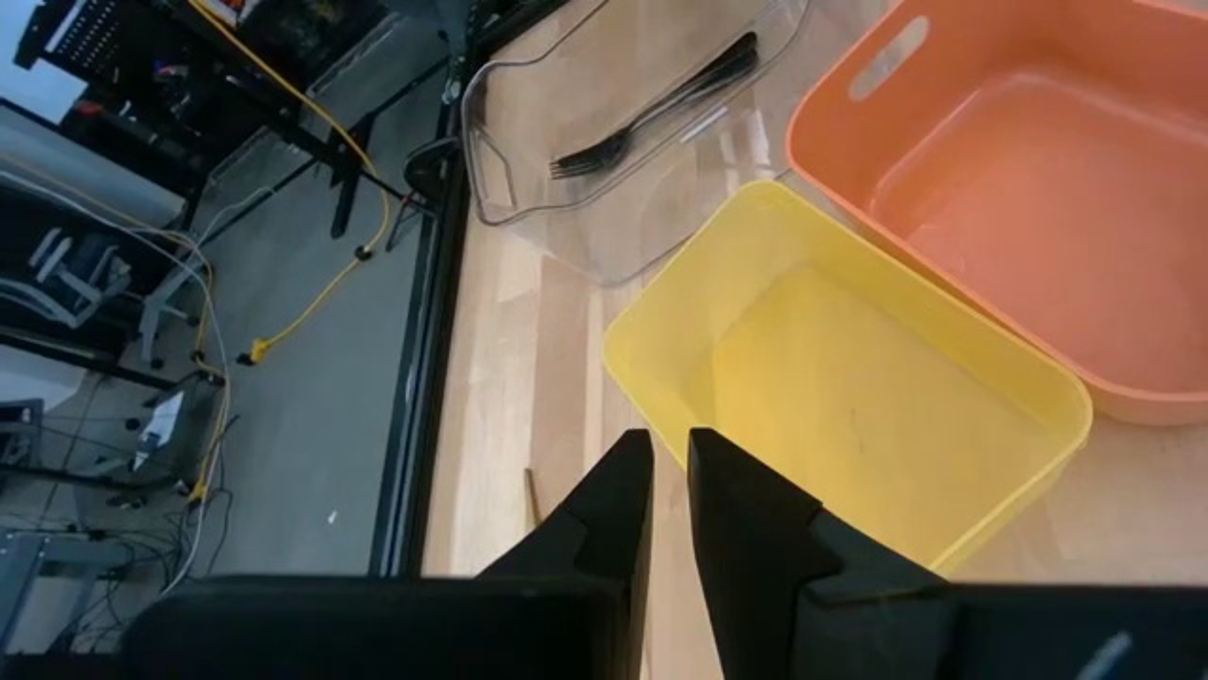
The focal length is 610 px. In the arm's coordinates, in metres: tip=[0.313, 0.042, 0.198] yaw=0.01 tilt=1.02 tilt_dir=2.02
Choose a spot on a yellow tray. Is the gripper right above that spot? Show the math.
Yellow tray: pixel (786, 342)
Going straight down, the gripper lands at: (915, 596)
Gap right in the image: about -0.035 m
Gap up in the image: about 0.134 m
Image right, in the arm's axes = (cos(yaw), sin(yaw)) = (cos(0.01), sin(0.01)) = (1.000, 0.010)
Image up, in the arm's axes = (-sin(yaw), cos(yaw)) = (-0.010, 1.000)
Move = gap right * image right + gap up * image up = -0.035 * (1.000, 0.010) + 0.134 * (-0.010, 1.000) = (-0.036, 0.134) m
New position = tip + move = (0.313, 0.042) + (-0.036, 0.134) = (0.277, 0.176) m
Distance to move = sqrt((-0.036)^2 + 0.134^2) = 0.139 m
Lined up (within 0.02 m)? 0.139 >= 0.02, so no
